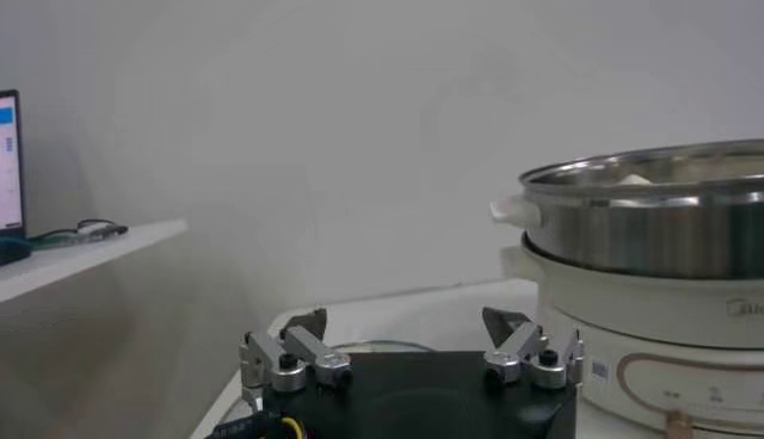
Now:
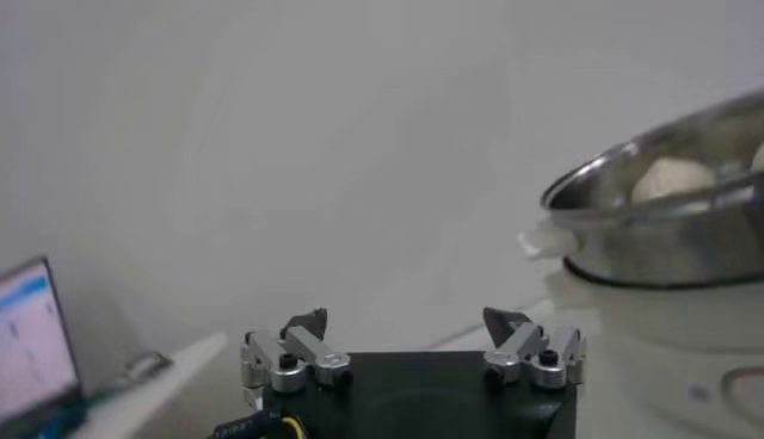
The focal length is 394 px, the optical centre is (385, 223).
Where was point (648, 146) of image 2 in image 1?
[629, 163]
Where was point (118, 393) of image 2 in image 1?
[66, 242]
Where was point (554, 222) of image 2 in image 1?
[525, 196]
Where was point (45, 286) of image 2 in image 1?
[11, 121]
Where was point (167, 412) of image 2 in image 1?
[104, 285]
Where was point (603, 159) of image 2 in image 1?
[587, 163]
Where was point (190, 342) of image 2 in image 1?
[146, 225]
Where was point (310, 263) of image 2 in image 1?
[287, 183]
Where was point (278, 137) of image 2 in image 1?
[292, 51]
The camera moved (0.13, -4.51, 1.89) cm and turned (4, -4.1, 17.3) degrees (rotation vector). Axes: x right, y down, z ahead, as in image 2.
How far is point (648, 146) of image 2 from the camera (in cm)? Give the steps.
Same point in image 1: (629, 163)
Lens distortion: small
Corrected for the turn = (629, 163) rotated by (-4, 4.1, -17.3) degrees = (639, 112)
Parallax in y = 112 - 146 = -34 px
Pixels from centre = 112 - 223 = -111 px
Depth = (focal length · move down - pixels from centre · move ahead) / parallax = (394 · (-4.51) - (-111) · 1.89) / (-34) = (-1776.94 - (-209.79)) / (-34) = -1567.15 / (-34) = 46.1 cm
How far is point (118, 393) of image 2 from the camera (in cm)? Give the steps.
Same point in image 1: (66, 242)
Lens distortion: small
Corrected for the turn = (66, 242) rotated by (-4, 4.1, -17.3) degrees = (129, 354)
Parallax in y = 354 - 393 = -39 px
Pixels from centre = 354 - 223 = 131 px
Depth = (focal length · move down - pixels from centre · move ahead) / parallax = (394 · (-4.51) - 131 · 1.89) / (-39) = (-1776.94 - 247.59) / (-39) = -2024.53 / (-39) = 51.9 cm
